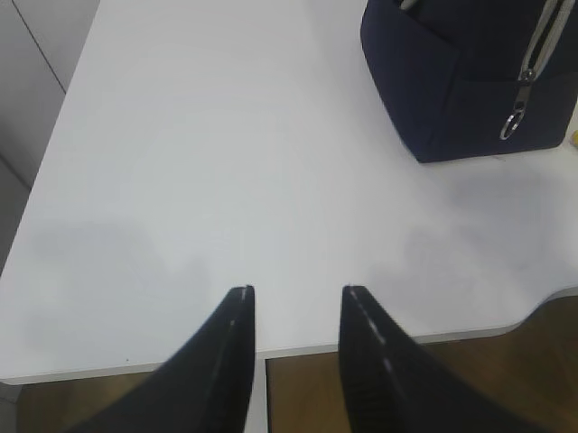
How far does the bare table at 227,162 sit from point 28,69 (centimeters)?
roughly 49.5 centimeters
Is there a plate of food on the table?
No, there is no plate of food on the table.
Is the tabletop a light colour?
Yes, the tabletop is white.
the depth at the bare table at 227,162 (centimeters)?
Its depth is about 44.9 centimeters.
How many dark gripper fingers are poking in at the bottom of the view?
Two fingers.
Could you estimate how far point 542,217 is from the camera (centimeters)?
I'd estimate 38.3 centimeters.
What's the z-distance of point 323,342 from the camera (centimeters)?
Roughly 33.2 centimeters from the viewpoint.
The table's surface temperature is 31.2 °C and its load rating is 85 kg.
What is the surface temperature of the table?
The table's surface temperature is 31.2 °C.
